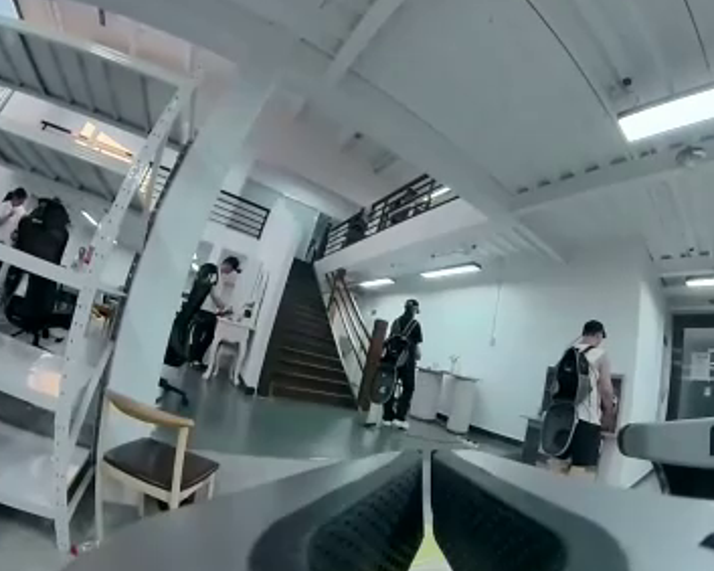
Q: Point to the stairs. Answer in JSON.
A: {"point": [306, 349]}
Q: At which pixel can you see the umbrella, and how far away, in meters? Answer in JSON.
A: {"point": null, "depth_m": null}
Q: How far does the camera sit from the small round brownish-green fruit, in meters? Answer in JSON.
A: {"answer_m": null}
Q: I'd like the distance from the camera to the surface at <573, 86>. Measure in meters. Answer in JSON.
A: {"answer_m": 1.44}
